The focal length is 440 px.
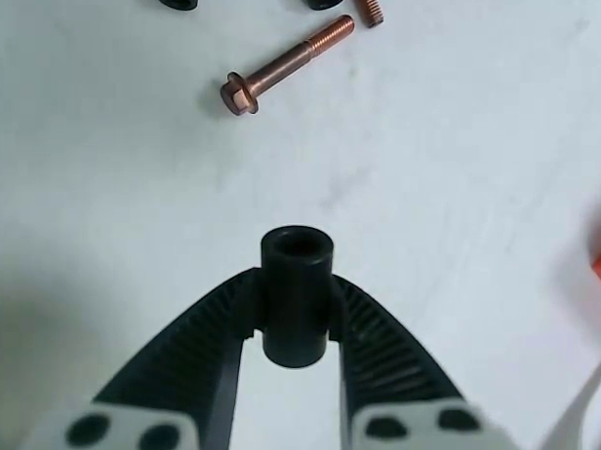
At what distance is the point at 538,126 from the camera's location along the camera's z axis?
245 mm

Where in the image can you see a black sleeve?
(297,257)

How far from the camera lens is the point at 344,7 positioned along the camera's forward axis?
0.218m

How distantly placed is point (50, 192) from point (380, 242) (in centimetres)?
15.5

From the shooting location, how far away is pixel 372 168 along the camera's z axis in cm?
22.4

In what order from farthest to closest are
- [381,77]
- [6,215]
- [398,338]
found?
[381,77] → [6,215] → [398,338]

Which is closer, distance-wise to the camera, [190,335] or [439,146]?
[190,335]

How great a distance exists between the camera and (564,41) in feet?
0.810

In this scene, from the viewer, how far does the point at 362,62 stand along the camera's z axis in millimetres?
221

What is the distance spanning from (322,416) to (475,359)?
0.294 ft

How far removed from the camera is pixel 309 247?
0.134 metres

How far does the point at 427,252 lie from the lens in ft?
0.762

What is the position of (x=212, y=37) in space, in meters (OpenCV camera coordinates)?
(-0.041, -0.087, 0.205)

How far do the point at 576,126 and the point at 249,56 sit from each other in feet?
0.619

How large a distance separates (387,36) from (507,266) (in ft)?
0.459

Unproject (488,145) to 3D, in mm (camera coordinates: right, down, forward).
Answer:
(102, -43, 238)

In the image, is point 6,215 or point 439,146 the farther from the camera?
point 439,146

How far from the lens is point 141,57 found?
0.198m
